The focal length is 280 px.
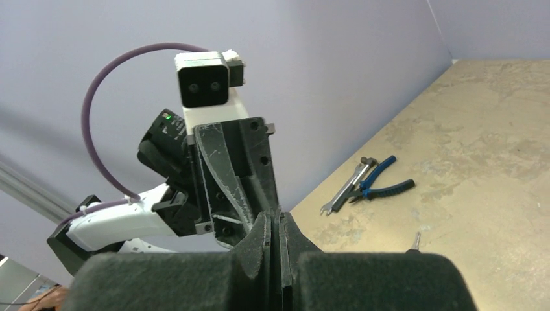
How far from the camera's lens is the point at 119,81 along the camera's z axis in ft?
1.999

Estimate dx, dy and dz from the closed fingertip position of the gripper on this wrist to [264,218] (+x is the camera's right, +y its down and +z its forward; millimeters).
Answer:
(-4, -10, -26)

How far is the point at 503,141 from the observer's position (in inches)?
20.49

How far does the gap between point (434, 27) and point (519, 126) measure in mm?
398

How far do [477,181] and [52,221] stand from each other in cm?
93.1

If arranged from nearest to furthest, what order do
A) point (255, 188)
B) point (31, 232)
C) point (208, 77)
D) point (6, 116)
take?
point (255, 188), point (208, 77), point (6, 116), point (31, 232)

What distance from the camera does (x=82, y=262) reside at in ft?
1.408

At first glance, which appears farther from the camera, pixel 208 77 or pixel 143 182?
pixel 143 182

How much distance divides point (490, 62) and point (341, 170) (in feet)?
1.515

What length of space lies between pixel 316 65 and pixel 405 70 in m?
0.269

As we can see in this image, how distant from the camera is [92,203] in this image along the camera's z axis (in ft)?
1.539

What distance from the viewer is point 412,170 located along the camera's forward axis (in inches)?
24.28

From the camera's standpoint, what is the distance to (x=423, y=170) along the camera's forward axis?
59.7cm

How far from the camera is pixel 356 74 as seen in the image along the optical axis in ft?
2.487

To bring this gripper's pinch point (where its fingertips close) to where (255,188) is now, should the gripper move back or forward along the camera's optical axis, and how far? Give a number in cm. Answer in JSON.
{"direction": "forward", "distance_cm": 6.7}

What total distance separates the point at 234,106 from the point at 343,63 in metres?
0.561

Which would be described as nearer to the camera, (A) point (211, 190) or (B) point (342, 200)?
(A) point (211, 190)

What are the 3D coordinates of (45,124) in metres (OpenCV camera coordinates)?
(-0.507, -0.072, 0.600)

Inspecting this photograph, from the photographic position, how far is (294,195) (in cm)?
82.2

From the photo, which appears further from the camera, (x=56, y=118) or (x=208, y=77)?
(x=56, y=118)

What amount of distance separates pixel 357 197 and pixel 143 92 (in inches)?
21.44

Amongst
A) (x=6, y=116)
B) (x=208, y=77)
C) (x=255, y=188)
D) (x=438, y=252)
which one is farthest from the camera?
(x=6, y=116)

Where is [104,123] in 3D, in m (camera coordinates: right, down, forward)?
(-0.396, -0.079, 0.628)

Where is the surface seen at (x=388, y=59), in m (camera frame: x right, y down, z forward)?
(0.298, -0.270, 0.769)

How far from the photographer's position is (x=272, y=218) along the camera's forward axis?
0.121m

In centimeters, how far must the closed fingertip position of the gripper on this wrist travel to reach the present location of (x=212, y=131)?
11.6

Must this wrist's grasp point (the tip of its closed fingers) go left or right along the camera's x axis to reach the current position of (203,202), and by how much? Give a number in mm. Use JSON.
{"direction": "left", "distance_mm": 67}
